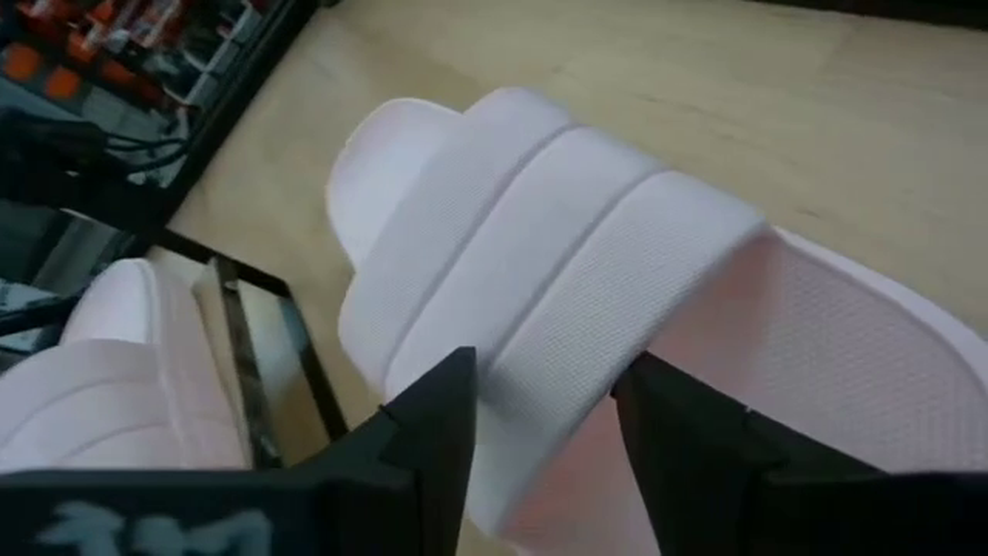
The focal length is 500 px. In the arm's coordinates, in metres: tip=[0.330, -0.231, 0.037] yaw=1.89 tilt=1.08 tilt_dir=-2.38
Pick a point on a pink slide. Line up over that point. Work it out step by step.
Pink slide: at (547, 252)
Where the gripper would land: (543, 365)
Offset right in the picture ≈ 0.009 m
Offset up in the picture ≈ 0.021 m
Picture right, in the arm's axes = (cos(yaw), sin(yaw)) = (cos(1.89), sin(1.89)) = (-0.314, 0.949)
Picture up, in the arm's axes = (-sin(yaw), cos(yaw)) = (-0.949, -0.314)
Move = offset right × picture right + offset up × picture up = 0.009 × (-0.314, 0.949) + 0.021 × (-0.949, -0.314) = (-0.023, 0.002) m
Goal = tip + move = (0.330, -0.231) + (-0.023, 0.002) = (0.307, -0.229) m
Length of the move = √((-0.023)² + 0.002²) = 0.023 m
Already lined up (within 0.02 m)? 0.023 ≥ 0.02, so no
